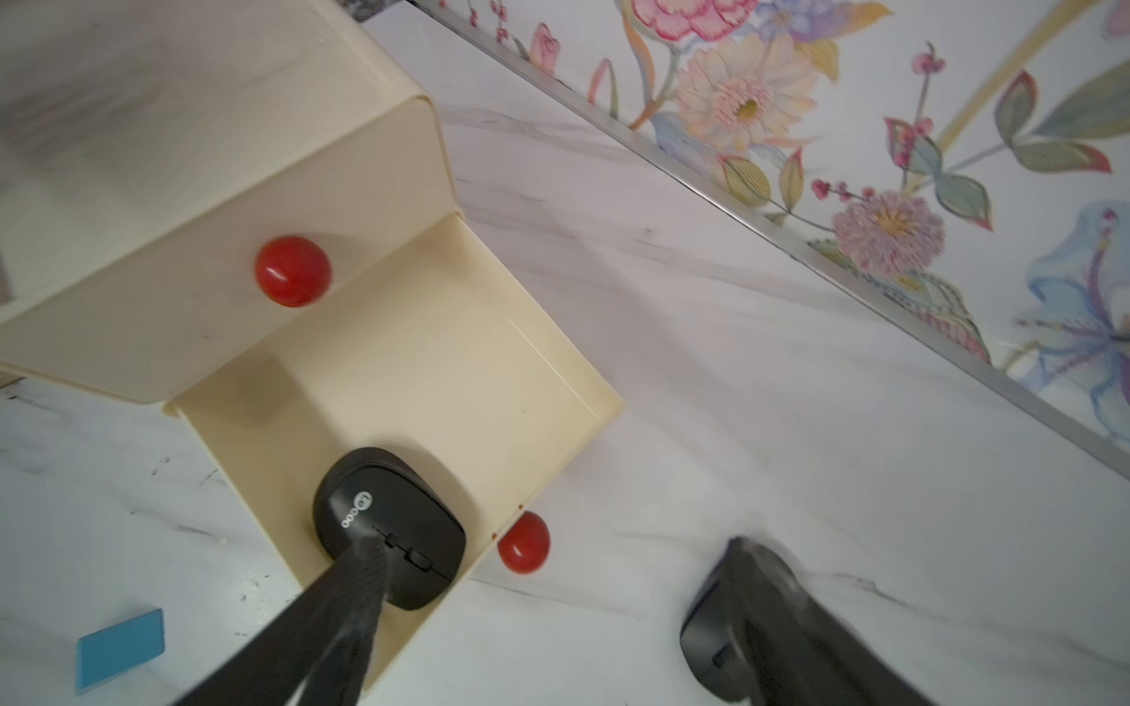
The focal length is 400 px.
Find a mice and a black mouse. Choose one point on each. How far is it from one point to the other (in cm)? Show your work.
Mice: pixel (715, 663), depth ≈ 26.6 cm
Black mouse: pixel (371, 498), depth ≈ 23.3 cm
Difference in the image plane ≈ 24.7 cm
Depth difference = 26.6 - 23.3 = 3.3 cm
Straight-line distance = √(difference in the image plane² + depth difference²) = √(24.7² + 3.3²) = 24.9 cm
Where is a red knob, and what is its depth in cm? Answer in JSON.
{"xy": [292, 263], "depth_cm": 17.6}
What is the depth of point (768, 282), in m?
0.403
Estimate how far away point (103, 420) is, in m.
0.344
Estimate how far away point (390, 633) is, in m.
0.222
